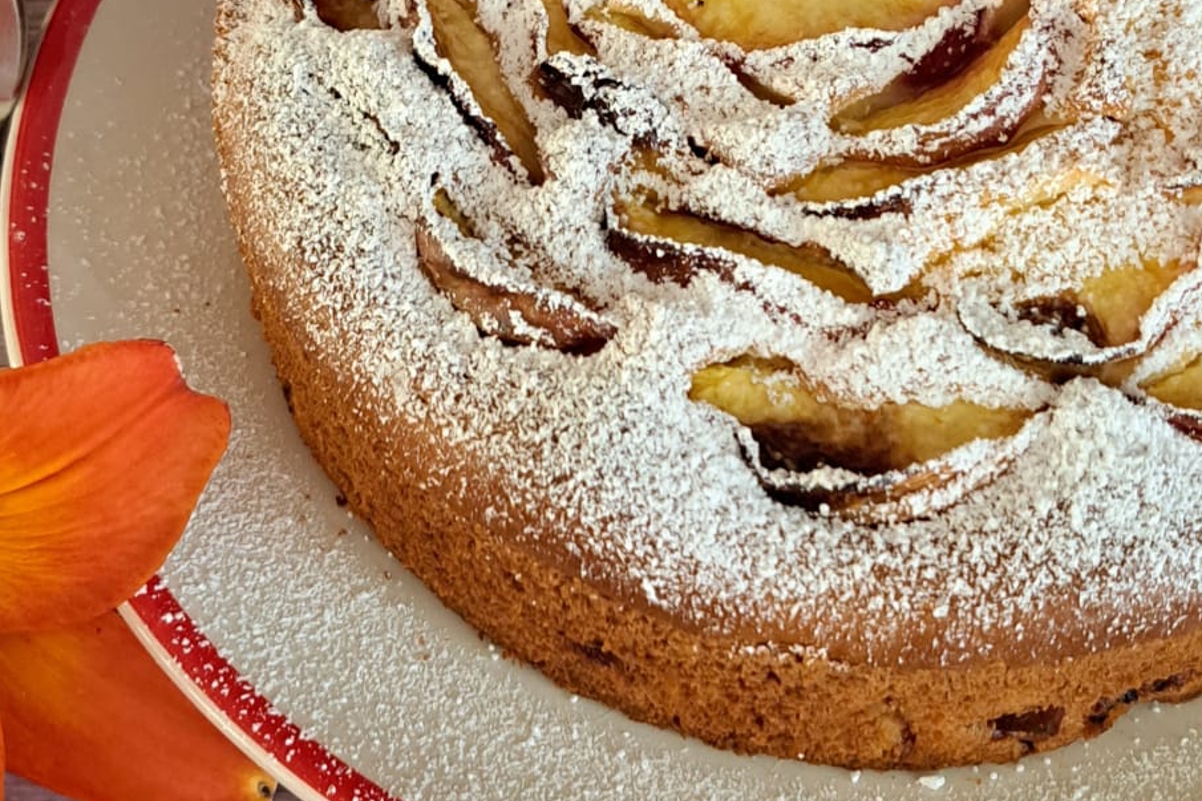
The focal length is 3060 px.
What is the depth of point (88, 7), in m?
0.542
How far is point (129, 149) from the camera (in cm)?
53.1
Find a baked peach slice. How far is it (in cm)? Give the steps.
Pixel: (842, 437)
Edges: (691, 396), (1018, 433)
Span in the image = √((1018 - 691)² + (433 - 396)²) = 329 px
Physical span ≈ 4.9 cm
Distance from the camera = focal length · physical span / span in the image = 3060 · 4.9 / 329 = 45.6 cm
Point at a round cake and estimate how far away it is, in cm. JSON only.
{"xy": [879, 164], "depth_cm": 46.3}
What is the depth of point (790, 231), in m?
0.457
